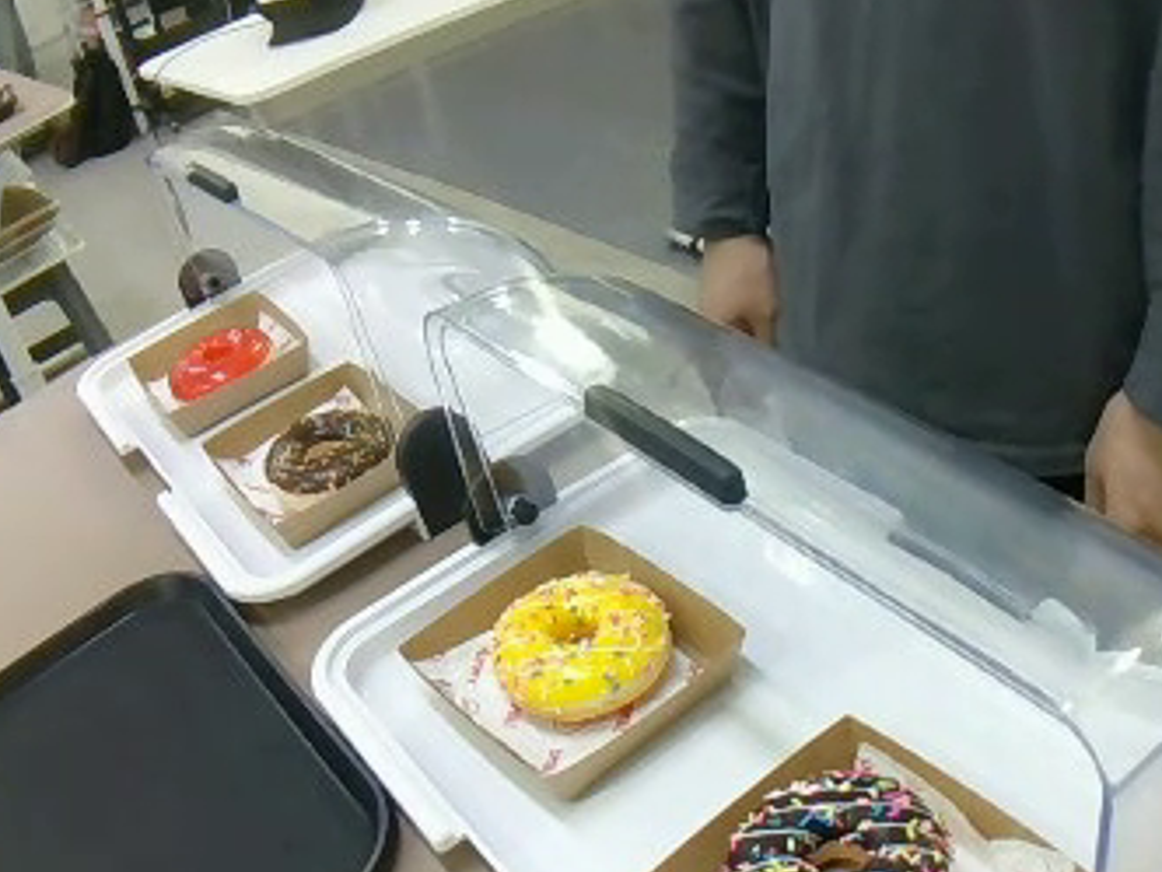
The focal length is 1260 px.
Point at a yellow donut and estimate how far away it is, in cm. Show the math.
Pixel: (579, 646)
Endpoints: (495, 649), (670, 649)
Apparent span = 670 − 495 = 175 px
Real span ≈ 9.3 cm
Depth = focal length × real span / apparent span = 1260 × 9.3 / 175 = 67.0 cm
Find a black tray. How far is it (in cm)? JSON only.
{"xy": [138, 828], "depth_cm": 63.3}
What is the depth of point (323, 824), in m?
0.615
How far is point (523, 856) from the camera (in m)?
0.569
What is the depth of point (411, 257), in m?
0.665
